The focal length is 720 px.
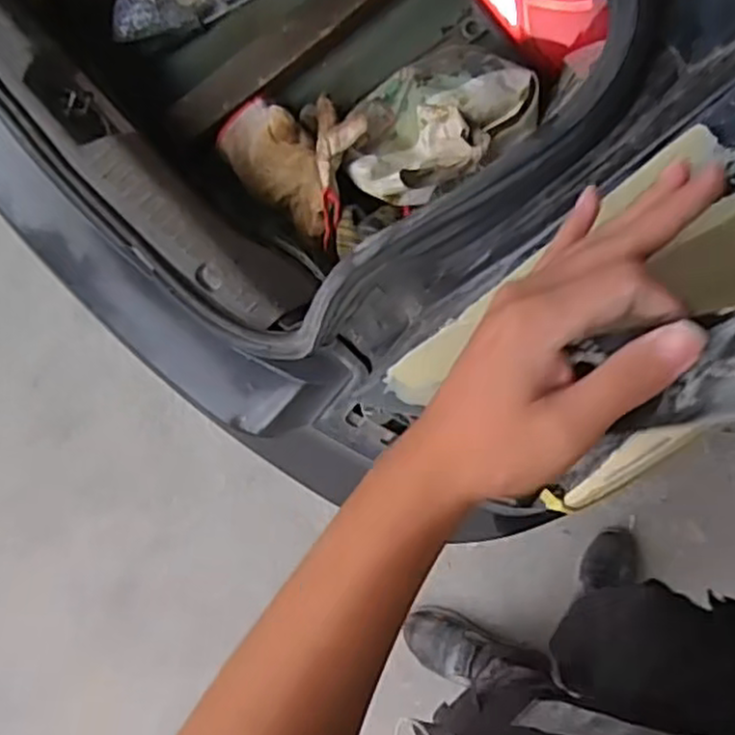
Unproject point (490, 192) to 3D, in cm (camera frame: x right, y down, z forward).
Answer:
(7.3, -10.3, 42.6)

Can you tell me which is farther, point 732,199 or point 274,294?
point 274,294

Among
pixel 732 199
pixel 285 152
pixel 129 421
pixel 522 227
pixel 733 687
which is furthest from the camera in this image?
pixel 129 421

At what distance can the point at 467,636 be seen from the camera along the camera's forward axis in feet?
4.14

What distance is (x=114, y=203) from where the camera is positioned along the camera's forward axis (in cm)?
85.3

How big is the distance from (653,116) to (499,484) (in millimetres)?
258

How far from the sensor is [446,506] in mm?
309

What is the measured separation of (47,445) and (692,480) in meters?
1.25

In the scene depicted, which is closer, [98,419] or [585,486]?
[585,486]

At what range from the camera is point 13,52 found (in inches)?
35.23

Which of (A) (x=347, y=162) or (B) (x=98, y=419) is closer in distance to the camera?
(A) (x=347, y=162)

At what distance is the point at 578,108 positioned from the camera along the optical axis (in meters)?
0.40

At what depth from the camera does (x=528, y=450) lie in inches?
11.29

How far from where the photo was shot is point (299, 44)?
977mm

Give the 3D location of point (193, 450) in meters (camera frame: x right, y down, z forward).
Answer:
(-0.341, 0.163, 1.415)

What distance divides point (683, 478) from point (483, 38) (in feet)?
2.69

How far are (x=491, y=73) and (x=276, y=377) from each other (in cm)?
42.0

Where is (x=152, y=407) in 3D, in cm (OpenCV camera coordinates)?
(-42.7, 8.0, 143.7)

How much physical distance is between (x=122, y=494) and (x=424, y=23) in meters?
1.03

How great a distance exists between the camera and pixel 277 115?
2.998 feet

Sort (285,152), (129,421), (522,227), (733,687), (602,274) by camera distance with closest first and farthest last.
1. (602,274)
2. (522,227)
3. (733,687)
4. (285,152)
5. (129,421)

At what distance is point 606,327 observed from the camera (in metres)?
0.28
